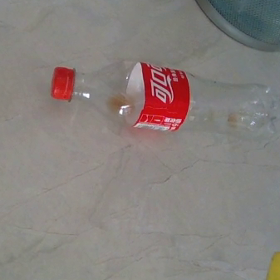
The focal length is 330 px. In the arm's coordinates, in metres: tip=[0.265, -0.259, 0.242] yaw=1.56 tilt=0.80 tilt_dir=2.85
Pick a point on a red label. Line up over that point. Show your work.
Red label: at (163, 98)
Going straight down, the gripper lands at: (35, 255)
Gap right in the picture ≈ 0.103 m
Gap up in the picture ≈ 0.137 m
Picture right, in the arm's axes = (cos(yaw), sin(yaw)) = (cos(1.56), sin(1.56)) = (0.011, 1.000)
Picture up, in the arm's axes = (-sin(yaw), cos(yaw)) = (-1.000, 0.011)
Move = gap right × picture right + gap up × picture up = 0.103 × (0.011, 1.000) + 0.137 × (-1.000, 0.011) = (-0.136, 0.105) m
New position = tip + move = (0.265, -0.259) + (-0.136, 0.105) = (0.129, -0.154) m
Length of the move = √((-0.136)² + 0.105²) = 0.172 m
Lined up before the move (within 0.02 m)? 0.172 ≥ 0.02, so no
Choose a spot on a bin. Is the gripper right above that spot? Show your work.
Bin: at (272, 5)
Going straight down, the gripper lands at: (35, 255)
Gap right in the picture ≈ 0.231 m
Gap up in the picture ≈ 0.256 m
Picture right, in the arm's axes = (cos(yaw), sin(yaw)) = (cos(1.56), sin(1.56)) = (0.011, 1.000)
Picture up, in the arm's axes = (-sin(yaw), cos(yaw)) = (-1.000, 0.011)
Move = gap right × picture right + gap up × picture up = 0.231 × (0.011, 1.000) + 0.256 × (-1.000, 0.011) = (-0.253, 0.234) m
New position = tip + move = (0.265, -0.259) + (-0.253, 0.234) = (0.012, -0.025) m
Length of the move = √((-0.253)² + 0.234²) = 0.345 m
Lined up (within 0.02 m)? 0.345 ≥ 0.02, so no
